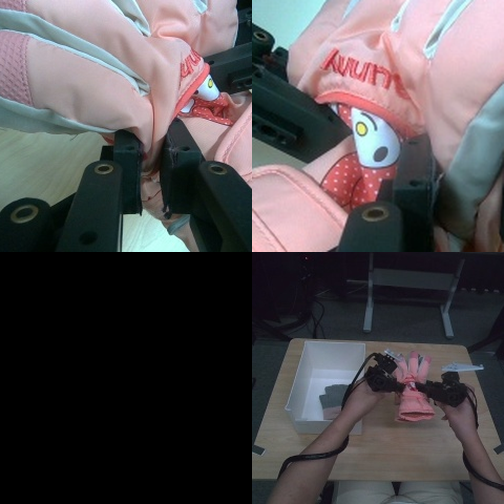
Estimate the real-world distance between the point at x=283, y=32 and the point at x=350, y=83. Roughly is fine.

15 inches

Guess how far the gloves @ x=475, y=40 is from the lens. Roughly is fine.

3 inches

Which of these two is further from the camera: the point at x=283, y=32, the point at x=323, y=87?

The point at x=283, y=32

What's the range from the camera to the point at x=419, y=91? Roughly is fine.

4 inches

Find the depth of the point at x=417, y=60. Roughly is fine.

4 inches

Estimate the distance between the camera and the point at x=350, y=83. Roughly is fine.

4 inches

